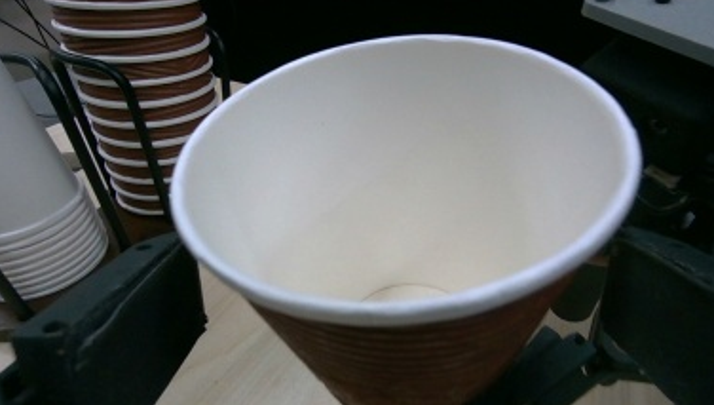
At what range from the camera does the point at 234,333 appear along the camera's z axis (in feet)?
0.80

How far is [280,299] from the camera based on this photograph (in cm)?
6.3

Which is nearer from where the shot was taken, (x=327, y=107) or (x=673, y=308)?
(x=673, y=308)

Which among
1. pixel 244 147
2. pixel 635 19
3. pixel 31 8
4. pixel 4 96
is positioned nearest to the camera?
pixel 244 147

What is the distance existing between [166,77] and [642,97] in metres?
0.25

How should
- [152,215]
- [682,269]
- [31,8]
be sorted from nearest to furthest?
[682,269]
[152,215]
[31,8]

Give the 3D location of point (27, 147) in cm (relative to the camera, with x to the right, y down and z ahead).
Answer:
(-17.2, -2.9, 21.9)

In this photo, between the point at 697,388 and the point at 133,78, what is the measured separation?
0.28 meters

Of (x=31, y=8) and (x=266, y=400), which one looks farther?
(x=31, y=8)

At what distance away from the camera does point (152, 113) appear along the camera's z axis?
26.3 centimetres

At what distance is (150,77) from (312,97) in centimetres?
19.4

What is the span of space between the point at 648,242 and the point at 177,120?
0.880ft

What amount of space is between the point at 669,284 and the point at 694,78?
84mm

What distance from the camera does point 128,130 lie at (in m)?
0.27

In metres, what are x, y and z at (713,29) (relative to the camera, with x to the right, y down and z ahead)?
(0.097, -0.047, 0.110)

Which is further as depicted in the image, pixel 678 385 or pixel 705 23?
pixel 705 23

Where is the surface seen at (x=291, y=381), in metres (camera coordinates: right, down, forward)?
(-0.035, 0.096, 0.219)

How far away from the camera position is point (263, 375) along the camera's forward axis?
22.2 centimetres

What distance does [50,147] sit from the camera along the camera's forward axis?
23.3cm

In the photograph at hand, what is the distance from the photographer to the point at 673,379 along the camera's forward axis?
0.222ft

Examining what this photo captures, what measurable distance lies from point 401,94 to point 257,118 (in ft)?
0.12

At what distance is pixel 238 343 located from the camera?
0.24 m

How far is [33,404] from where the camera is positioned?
0.06 m
